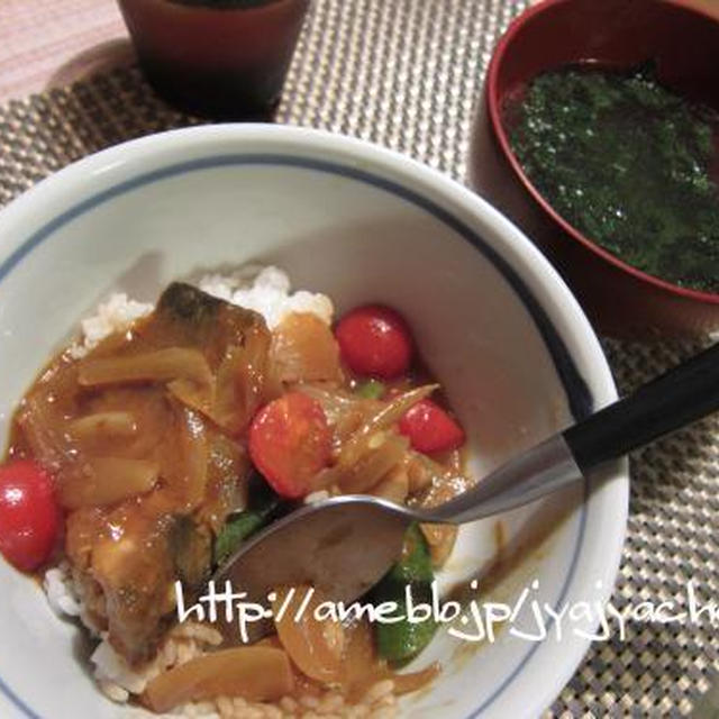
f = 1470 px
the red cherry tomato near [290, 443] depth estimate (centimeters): 40
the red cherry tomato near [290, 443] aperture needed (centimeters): 2
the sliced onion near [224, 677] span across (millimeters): 12
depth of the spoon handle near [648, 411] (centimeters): 37
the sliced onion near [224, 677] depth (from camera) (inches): 15
